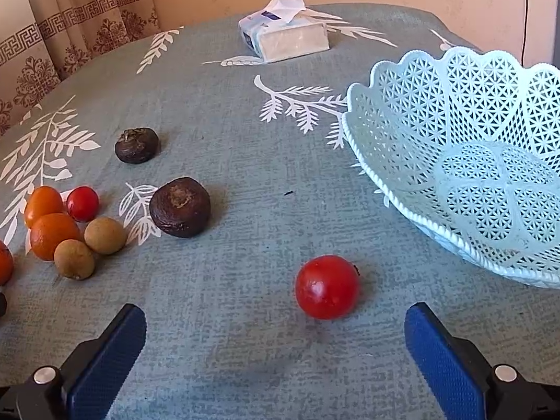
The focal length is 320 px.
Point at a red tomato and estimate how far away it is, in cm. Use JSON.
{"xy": [327, 286], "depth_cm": 13.0}
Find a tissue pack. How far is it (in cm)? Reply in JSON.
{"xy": [284, 37], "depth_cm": 35.4}
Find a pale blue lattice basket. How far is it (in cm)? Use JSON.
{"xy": [511, 167], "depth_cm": 17.5}
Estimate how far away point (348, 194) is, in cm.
19.5
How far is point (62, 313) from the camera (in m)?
0.16
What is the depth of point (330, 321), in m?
0.14
